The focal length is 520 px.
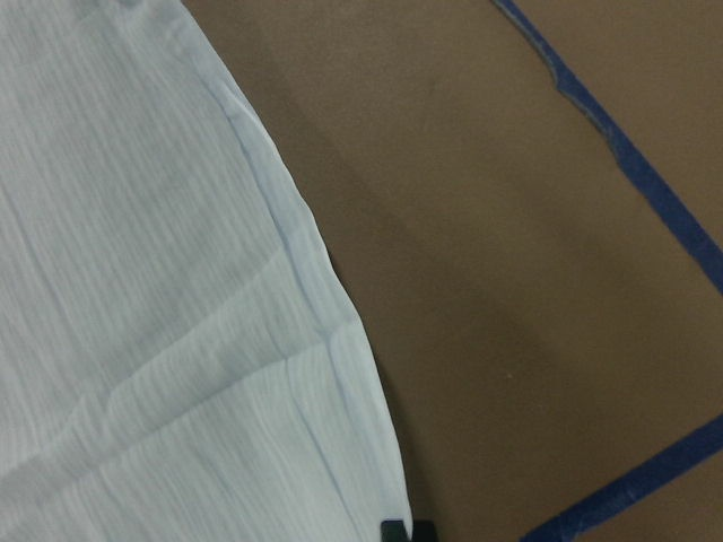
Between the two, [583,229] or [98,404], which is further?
[98,404]

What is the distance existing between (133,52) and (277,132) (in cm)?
8.9

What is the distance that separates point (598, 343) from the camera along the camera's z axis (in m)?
0.200

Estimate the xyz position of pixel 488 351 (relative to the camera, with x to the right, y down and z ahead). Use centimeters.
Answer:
(5.0, 3.3, 20.8)

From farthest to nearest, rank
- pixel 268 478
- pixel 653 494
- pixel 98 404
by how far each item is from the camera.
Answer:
pixel 98 404 → pixel 268 478 → pixel 653 494

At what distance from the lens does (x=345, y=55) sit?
237 mm

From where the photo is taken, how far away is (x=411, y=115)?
22.7 centimetres

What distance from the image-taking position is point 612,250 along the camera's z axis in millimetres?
204

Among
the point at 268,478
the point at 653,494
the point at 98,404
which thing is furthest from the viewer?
the point at 98,404

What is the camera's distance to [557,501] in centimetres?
19.5

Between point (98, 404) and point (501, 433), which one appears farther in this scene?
point (98, 404)

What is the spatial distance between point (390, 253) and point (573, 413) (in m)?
0.095

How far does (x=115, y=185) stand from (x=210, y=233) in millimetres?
57

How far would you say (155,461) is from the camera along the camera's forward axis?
0.745 ft

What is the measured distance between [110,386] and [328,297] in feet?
0.358

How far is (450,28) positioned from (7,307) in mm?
244

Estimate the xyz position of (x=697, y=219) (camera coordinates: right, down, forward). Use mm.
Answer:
(128, -19, 199)

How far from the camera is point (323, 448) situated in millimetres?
213

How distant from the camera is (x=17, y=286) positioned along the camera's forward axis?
0.252 m

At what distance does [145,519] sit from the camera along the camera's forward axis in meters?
0.224

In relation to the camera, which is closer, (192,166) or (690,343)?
(690,343)

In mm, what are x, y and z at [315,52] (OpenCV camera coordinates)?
(-22, -100, 241)
